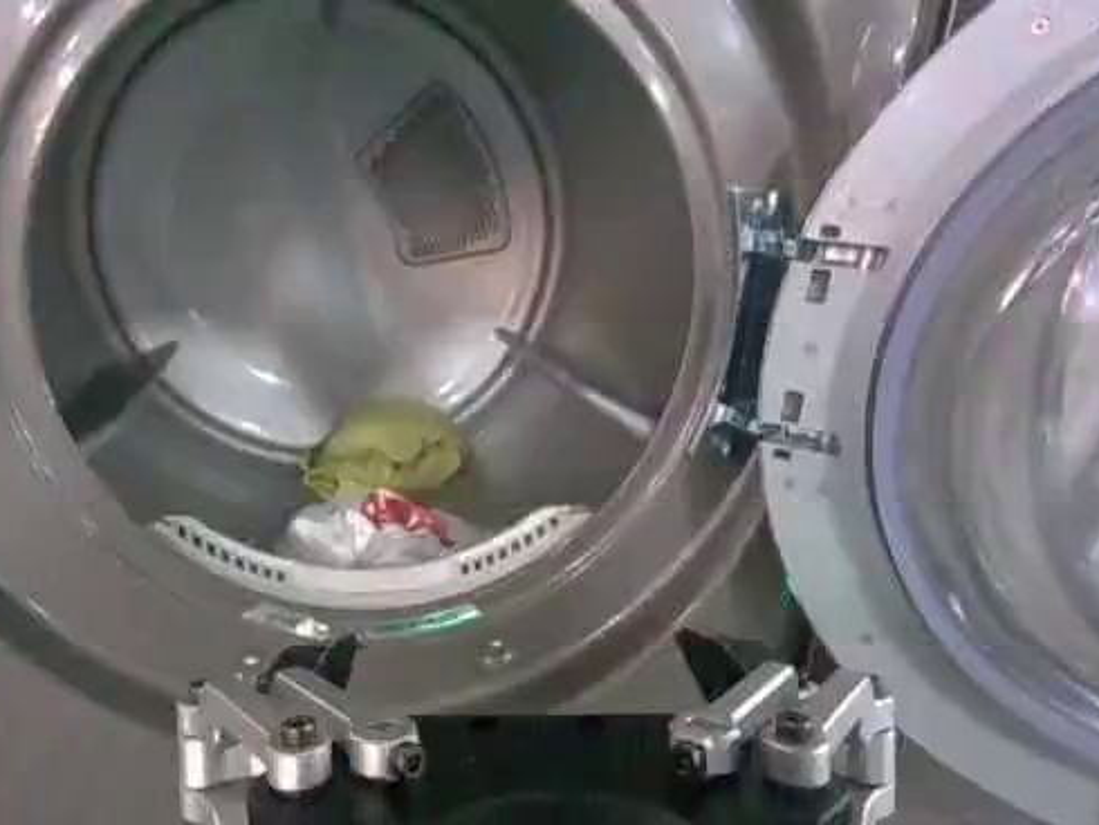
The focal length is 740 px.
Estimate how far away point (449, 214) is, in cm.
13.0
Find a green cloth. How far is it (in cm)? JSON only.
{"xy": [393, 447], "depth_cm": 11.9}
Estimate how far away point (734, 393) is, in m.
0.063
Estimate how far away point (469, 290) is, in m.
0.132
